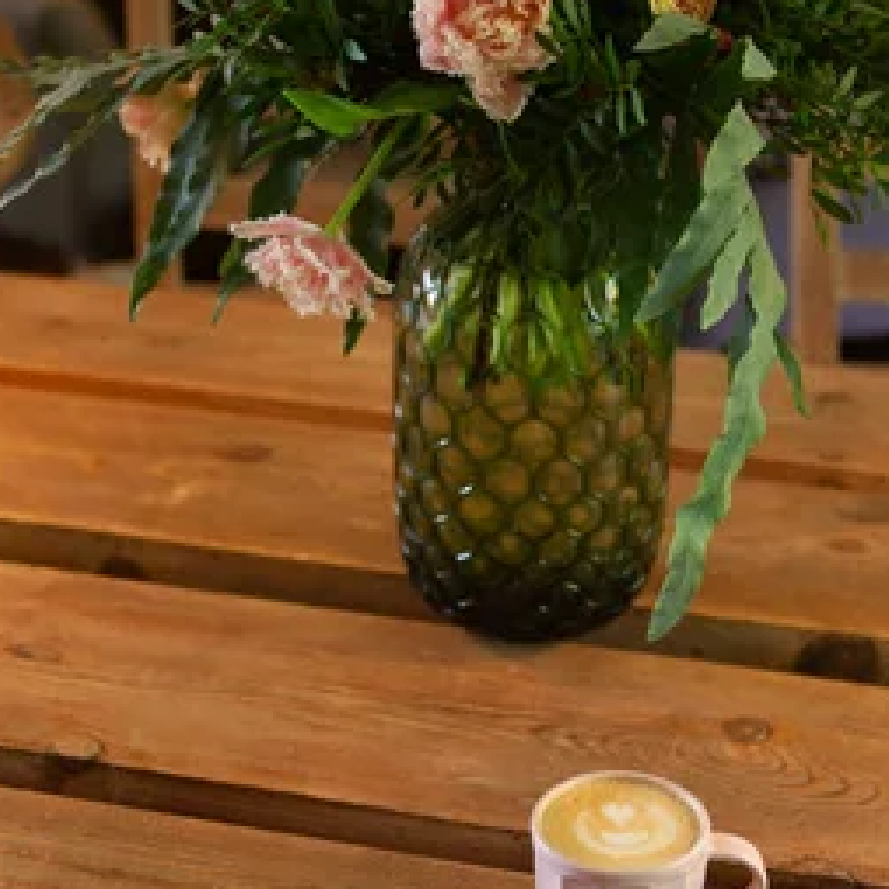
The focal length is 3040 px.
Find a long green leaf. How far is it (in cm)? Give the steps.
Pixel: (729, 439)
Endpoints: (652, 642), (750, 187)
Size in pixels = √((750 - 652)² + (642 - 187)²) = 465 px
Physical size ≈ 18.7 cm
Depth = focal length × physical size / size in pixels = 3040 × 18.7 / 465 = 122.3 cm
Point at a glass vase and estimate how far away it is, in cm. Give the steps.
Pixel: (526, 442)
Endpoints: (470, 236), (558, 635)
Size in pixels = √((558 - 470)² + (635 - 236)²) = 409 px
Physical size ≈ 19.5 cm
Depth = focal length × physical size / size in pixels = 3040 × 19.5 / 409 = 144.9 cm
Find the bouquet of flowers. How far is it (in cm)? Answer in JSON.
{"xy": [544, 33], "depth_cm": 125.4}
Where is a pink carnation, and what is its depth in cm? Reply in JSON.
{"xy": [484, 22], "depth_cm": 123.5}
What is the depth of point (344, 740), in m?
1.424
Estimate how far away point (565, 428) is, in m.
1.444
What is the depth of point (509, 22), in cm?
123.6
